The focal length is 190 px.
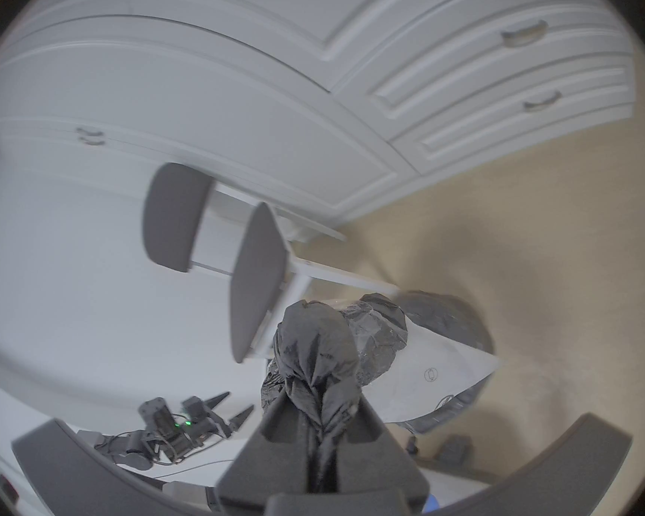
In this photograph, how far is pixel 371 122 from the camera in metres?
0.389

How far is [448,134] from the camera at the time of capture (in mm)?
386

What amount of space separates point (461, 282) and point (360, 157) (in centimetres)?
44.3

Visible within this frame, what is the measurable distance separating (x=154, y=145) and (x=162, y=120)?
115 millimetres

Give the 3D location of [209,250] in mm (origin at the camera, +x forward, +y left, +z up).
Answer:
(1031, 656, 50)

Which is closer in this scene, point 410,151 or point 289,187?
point 410,151

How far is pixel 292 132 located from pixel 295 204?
0.343 m

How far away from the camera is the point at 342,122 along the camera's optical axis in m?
0.402

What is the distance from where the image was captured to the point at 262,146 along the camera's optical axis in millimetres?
477

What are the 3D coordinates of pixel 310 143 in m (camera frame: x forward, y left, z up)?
(0.470, 0.029, 0.303)

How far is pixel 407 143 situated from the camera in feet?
1.438

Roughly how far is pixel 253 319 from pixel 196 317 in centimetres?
74.6

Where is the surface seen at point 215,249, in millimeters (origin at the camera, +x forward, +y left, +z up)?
(1052, 633, 55)

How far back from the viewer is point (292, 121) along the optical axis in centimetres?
40.5

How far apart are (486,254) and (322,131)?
523 millimetres

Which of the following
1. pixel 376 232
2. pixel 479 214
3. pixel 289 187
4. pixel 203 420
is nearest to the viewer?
pixel 203 420

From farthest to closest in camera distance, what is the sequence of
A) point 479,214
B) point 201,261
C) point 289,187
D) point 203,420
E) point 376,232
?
point 201,261 > point 376,232 > point 289,187 > point 479,214 > point 203,420

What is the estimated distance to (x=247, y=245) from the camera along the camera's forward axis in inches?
22.89

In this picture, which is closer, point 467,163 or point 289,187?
point 467,163

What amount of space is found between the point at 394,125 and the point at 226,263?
1066mm

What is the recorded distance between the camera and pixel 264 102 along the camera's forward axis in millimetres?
350

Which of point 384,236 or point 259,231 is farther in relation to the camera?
point 384,236

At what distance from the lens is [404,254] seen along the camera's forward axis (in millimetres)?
630
